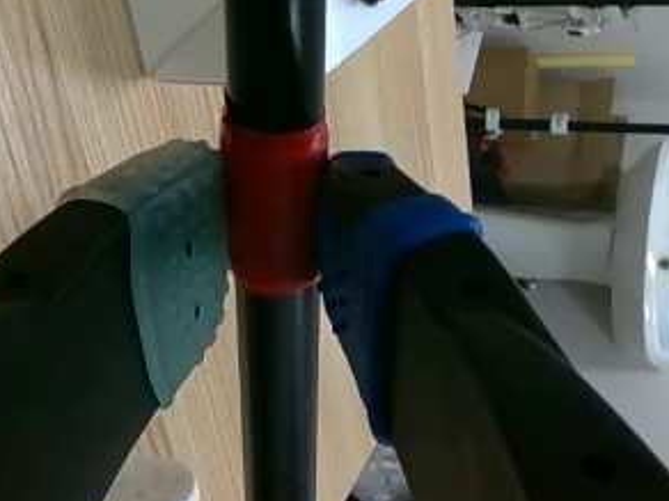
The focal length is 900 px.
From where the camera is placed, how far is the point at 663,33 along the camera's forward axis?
2290mm

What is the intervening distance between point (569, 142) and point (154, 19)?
237.9cm

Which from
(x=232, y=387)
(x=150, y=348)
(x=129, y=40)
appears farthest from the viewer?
(x=232, y=387)

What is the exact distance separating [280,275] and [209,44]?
222 millimetres

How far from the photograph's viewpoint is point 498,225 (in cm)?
257.4

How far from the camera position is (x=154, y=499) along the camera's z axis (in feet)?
1.010

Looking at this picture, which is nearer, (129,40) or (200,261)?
(200,261)

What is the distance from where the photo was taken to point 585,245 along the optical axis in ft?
8.120

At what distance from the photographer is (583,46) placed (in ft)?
8.084

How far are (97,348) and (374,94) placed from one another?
472 millimetres

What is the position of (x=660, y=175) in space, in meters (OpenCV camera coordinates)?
(0.832, -0.193, 2.256)

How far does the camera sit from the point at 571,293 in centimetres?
265.8

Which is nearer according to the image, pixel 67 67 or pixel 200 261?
pixel 200 261

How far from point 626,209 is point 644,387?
1.958 ft

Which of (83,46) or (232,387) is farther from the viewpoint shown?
(232,387)

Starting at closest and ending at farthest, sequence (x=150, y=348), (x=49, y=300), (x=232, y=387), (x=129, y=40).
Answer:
(x=49, y=300) → (x=150, y=348) → (x=129, y=40) → (x=232, y=387)

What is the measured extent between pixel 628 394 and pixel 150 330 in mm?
2716

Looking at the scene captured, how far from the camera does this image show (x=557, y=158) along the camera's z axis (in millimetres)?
2606

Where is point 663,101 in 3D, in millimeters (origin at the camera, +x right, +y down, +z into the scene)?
(987, -446, 2635)

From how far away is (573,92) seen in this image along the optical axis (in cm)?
261.8

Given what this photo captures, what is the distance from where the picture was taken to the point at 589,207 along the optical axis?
260.2 cm

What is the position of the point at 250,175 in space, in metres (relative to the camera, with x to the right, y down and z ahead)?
(-0.011, -0.010, 0.119)
